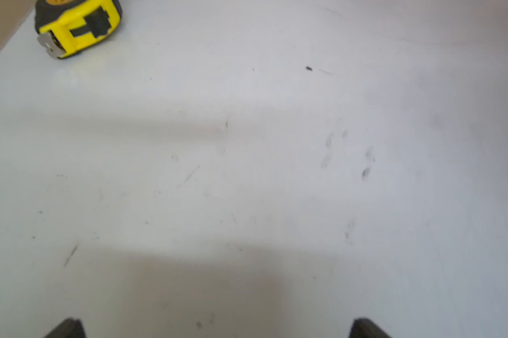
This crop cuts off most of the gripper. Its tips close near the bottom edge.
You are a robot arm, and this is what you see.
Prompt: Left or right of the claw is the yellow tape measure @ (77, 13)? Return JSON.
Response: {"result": "left"}

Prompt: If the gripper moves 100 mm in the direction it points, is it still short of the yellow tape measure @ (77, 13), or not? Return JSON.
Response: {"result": true}

